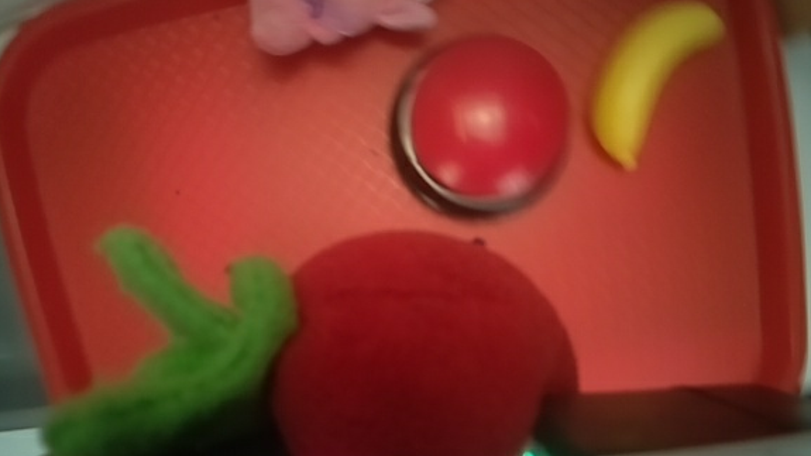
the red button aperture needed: 7.5 centimeters
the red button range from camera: 19.2 centimeters
